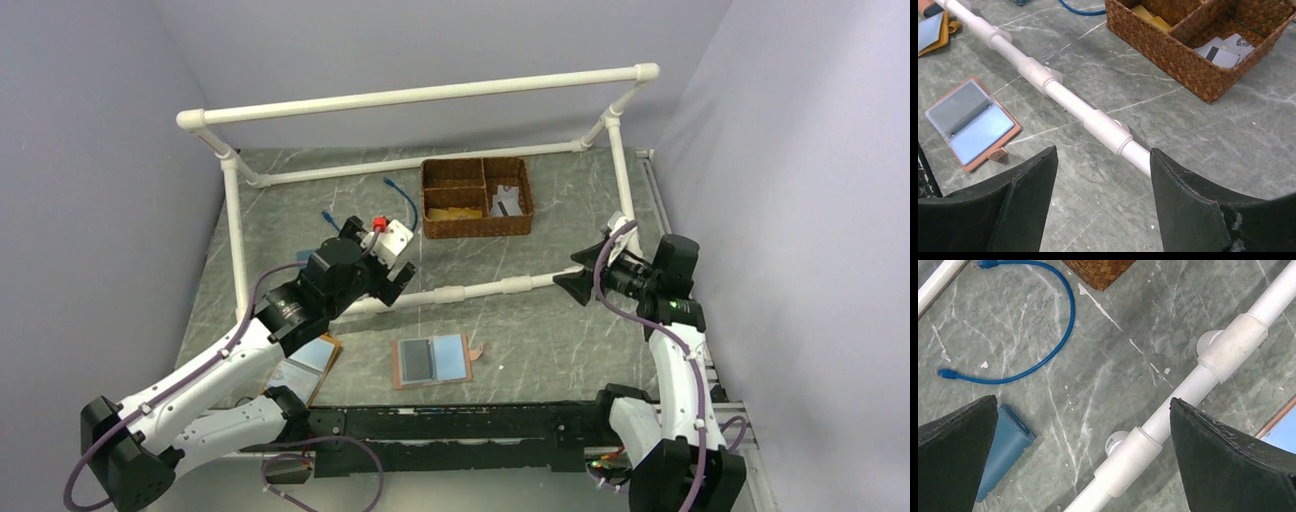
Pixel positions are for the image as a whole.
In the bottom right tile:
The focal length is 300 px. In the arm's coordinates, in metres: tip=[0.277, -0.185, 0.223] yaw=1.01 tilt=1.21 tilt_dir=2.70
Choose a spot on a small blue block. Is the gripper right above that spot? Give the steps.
Small blue block: at (1006, 449)
Spot straight below the gripper: (1134, 431)
Offset right in the picture: about -0.162 m
Offset up in the picture: about -0.015 m
Picture right, in the arm's axes = (cos(yaw), sin(yaw)) = (cos(1.01), sin(1.01)) = (0.532, 0.847)
Picture up, in the arm's axes = (-sin(yaw), cos(yaw)) = (-0.847, 0.532)
Move = offset right * picture right + offset up * picture up = -0.162 * (0.532, 0.847) + (-0.015) * (-0.847, 0.532) = (-0.073, -0.145) m
New position = tip + move = (0.277, -0.185) + (-0.073, -0.145) = (0.204, -0.330) m
Length of the move = sqrt((-0.073)^2 + (-0.145)^2) = 0.162 m
Lined up (within 0.02 m)? 0.162 >= 0.02, so no
